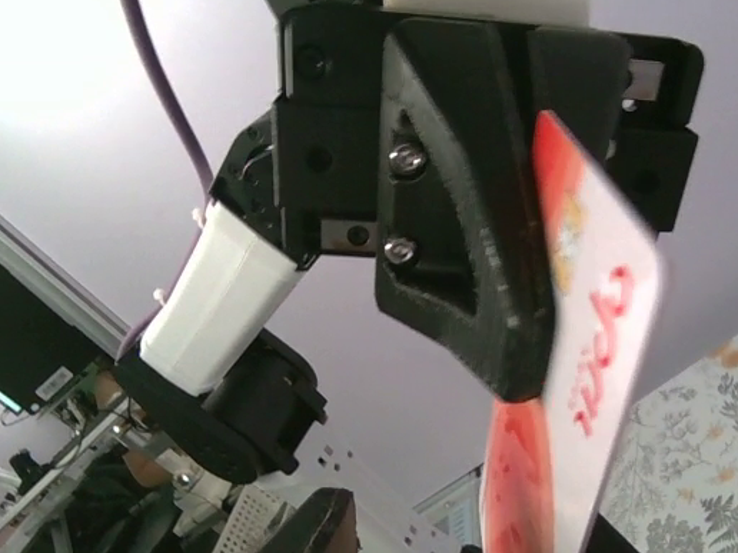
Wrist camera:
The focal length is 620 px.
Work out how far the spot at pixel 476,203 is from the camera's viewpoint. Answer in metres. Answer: 0.087 metres
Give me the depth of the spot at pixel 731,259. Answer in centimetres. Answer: 70.8 centimetres
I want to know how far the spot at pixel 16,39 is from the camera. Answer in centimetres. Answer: 70.6 centimetres
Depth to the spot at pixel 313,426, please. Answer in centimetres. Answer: 46.1 centimetres
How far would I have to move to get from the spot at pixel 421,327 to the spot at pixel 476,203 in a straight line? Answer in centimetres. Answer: 3.9 centimetres
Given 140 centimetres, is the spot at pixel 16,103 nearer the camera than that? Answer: yep
